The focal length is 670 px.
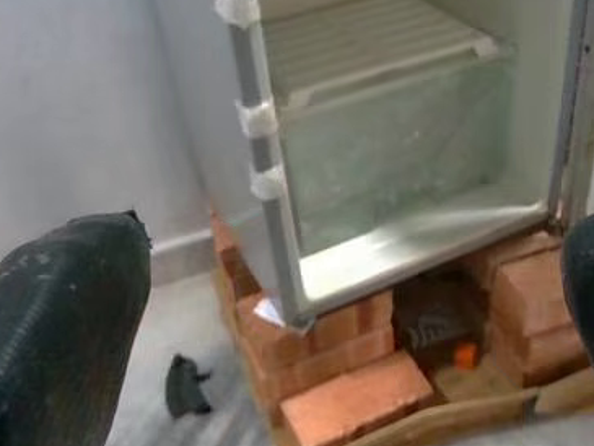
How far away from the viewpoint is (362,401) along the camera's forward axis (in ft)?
3.073

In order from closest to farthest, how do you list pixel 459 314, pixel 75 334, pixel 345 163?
pixel 75 334, pixel 345 163, pixel 459 314

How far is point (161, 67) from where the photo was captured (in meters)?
1.071

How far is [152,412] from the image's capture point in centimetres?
104.2

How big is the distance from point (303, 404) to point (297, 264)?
238 mm

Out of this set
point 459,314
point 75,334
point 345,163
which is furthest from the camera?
point 459,314

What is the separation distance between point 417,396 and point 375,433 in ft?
0.269

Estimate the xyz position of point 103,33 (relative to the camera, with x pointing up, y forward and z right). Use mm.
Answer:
(288, 1010, -294)

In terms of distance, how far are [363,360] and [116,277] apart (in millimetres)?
920

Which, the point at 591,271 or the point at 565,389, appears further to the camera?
the point at 565,389

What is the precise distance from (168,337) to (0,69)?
508 mm

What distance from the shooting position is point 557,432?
36.78 inches

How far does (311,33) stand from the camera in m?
0.936

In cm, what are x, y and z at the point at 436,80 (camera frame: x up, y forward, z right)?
(18.7, 86.4, 18.3)

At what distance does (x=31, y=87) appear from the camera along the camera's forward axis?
1.014 meters

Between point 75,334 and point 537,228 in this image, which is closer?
point 75,334

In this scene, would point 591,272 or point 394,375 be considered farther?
point 394,375

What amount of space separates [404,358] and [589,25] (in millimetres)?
521

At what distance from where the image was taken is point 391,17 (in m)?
0.961

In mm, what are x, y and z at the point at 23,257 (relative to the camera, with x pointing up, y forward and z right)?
(-4, 80, -32)

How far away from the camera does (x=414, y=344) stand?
106.8 centimetres

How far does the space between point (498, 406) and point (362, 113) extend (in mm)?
454

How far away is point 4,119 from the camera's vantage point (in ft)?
3.368
